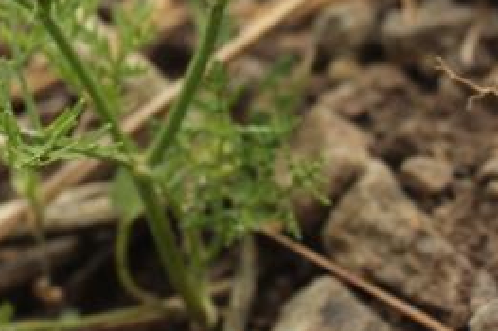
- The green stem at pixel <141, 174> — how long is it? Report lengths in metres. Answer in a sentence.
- I'd guess 0.047 metres.
